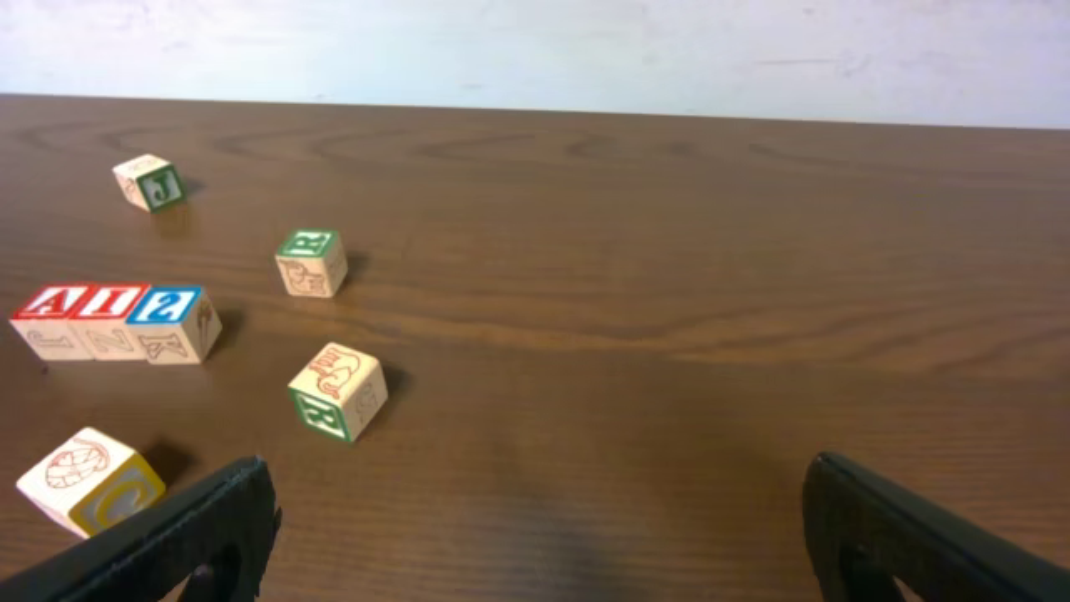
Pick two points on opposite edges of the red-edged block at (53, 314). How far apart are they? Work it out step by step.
True size ~ 4.0 cm
Edge pixels: (53, 285), (53, 358)
Size in the image = 358 - 285 = 73 px
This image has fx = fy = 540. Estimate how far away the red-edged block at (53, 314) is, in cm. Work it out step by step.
Distance from the camera = focal length * true size / size in the image = 540 * 4.0 / 73 = 29.6 cm
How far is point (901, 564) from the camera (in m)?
0.069
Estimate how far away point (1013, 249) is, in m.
0.380
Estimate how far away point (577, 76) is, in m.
0.567
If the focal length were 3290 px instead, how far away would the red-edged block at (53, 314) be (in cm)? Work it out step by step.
Distance from the camera = focal length * true size / size in the image = 3290 * 4.0 / 73 = 180.3 cm
